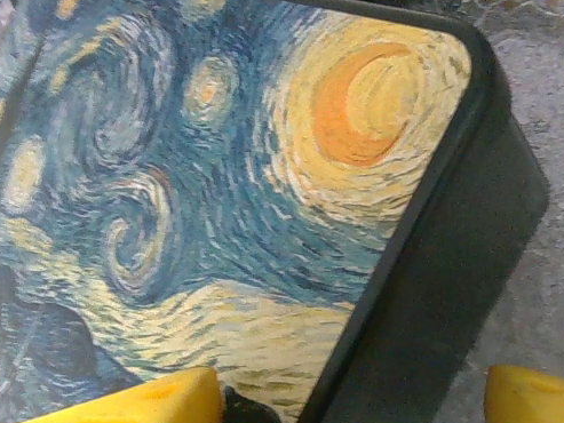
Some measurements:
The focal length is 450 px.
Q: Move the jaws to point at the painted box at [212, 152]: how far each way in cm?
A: left: 3.5 / up: 4.0
